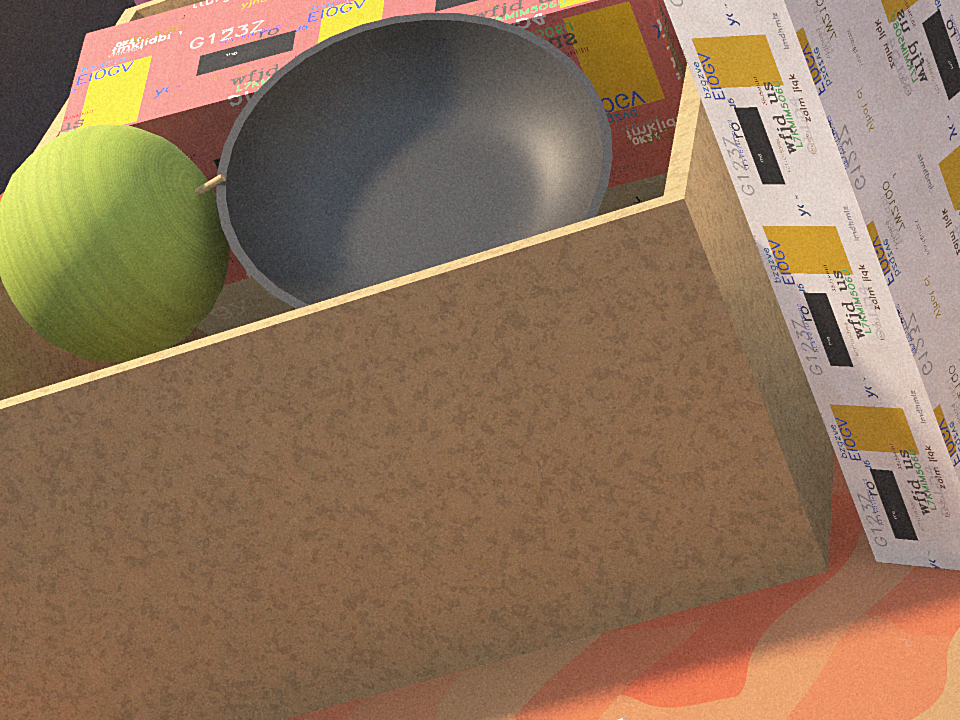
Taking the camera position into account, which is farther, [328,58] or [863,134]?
[328,58]

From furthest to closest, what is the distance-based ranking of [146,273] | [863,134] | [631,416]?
[146,273]
[631,416]
[863,134]

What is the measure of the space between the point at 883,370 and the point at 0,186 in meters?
0.869

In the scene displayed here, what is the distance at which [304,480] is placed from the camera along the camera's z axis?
0.908 metres

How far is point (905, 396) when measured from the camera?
2.783ft

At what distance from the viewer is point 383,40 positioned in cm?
101.8

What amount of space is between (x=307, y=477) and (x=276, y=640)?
0.056 meters

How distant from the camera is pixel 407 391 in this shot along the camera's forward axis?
892 mm

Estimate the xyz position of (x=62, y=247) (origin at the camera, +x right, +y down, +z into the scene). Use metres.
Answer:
(-0.126, -0.034, 0.970)

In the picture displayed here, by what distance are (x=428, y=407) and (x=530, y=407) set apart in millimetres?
29

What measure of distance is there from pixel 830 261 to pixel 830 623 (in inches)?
4.08

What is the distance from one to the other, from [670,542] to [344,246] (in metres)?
0.158

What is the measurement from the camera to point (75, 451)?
913 mm

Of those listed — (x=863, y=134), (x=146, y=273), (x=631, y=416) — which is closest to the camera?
(x=863, y=134)

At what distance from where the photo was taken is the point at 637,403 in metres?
0.885

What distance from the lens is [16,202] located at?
0.983 m

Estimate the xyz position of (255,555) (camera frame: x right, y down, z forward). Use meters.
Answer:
(-0.065, 0.056, 0.921)

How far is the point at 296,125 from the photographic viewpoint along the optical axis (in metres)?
1.013

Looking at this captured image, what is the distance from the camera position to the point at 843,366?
0.858 m

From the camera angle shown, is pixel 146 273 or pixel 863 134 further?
pixel 146 273

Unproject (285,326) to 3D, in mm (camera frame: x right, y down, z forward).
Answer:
(-54, -9, 887)

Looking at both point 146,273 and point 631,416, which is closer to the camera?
point 631,416
